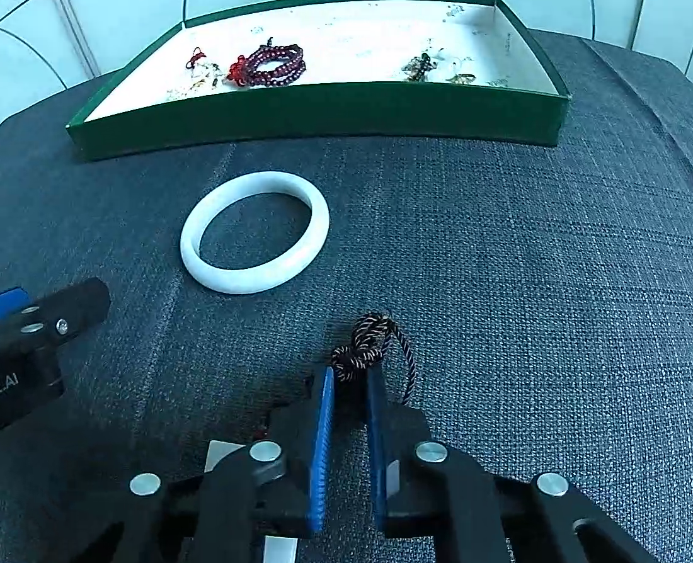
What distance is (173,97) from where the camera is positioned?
0.265 metres

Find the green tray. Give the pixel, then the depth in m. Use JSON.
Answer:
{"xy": [319, 118], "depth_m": 0.202}

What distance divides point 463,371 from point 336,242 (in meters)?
0.077

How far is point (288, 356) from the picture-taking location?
139mm

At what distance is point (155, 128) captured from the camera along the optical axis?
0.215 metres

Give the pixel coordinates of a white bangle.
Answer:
(249, 283)

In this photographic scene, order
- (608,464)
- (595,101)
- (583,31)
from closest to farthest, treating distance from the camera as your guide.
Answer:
(608,464)
(595,101)
(583,31)

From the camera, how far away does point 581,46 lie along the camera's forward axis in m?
0.285

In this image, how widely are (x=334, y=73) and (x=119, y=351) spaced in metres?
0.234

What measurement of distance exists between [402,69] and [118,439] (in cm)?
28.5

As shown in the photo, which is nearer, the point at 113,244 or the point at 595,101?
the point at 113,244

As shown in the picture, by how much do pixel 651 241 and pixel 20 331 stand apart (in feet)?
0.841

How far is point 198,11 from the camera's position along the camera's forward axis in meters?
0.353

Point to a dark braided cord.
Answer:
(372, 345)

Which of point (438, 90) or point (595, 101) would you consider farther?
point (595, 101)

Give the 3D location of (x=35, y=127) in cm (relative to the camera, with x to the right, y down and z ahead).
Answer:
(-38.1, -18.9, 33.2)

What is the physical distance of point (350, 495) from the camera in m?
0.109

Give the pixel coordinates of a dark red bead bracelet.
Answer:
(274, 62)

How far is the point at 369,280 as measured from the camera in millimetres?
154

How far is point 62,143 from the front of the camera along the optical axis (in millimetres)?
279

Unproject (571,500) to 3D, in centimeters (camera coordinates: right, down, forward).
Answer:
(4.4, 4.3, 5.7)
